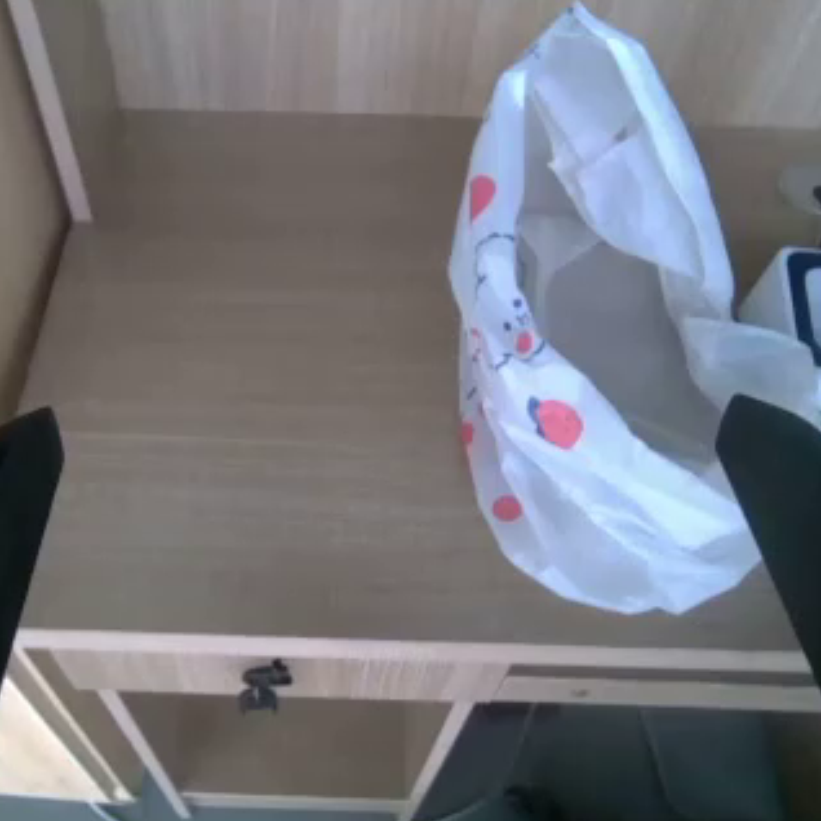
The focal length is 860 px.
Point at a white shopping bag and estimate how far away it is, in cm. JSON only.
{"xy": [592, 272], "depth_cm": 61.1}
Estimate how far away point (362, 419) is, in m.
0.55
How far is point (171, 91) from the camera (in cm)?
71.2
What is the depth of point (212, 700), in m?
1.04
